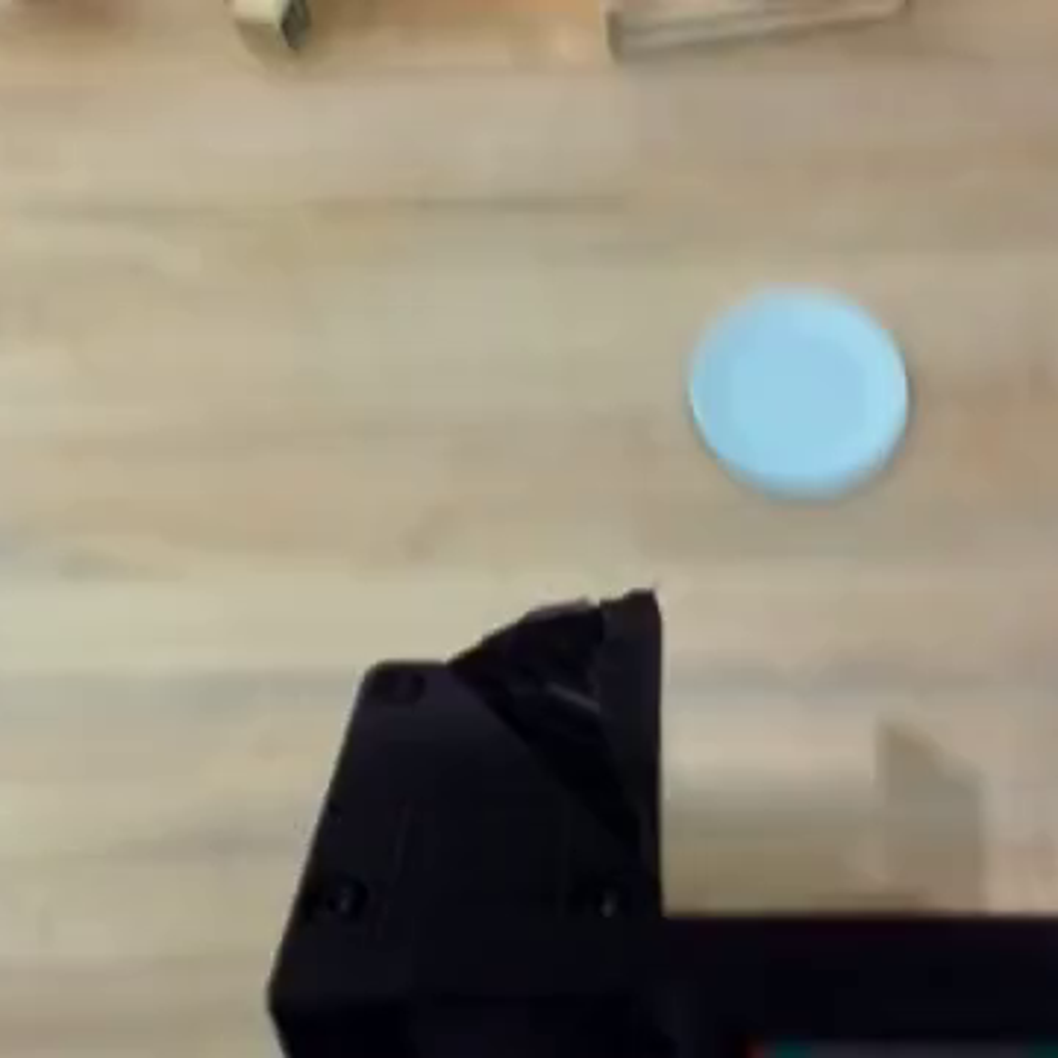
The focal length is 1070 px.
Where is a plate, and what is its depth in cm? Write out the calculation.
Position in the image: (800, 389)
Opposite edges: (689, 393), (909, 393)
Apparent size = 909 - 689 = 220 px
True size ≈ 11.7 cm
Depth = focal length * true size / apparent size = 1070 * 11.7 / 220 = 56.9 cm
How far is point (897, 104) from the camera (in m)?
0.632
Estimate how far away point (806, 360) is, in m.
0.577
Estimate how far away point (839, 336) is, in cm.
58.0
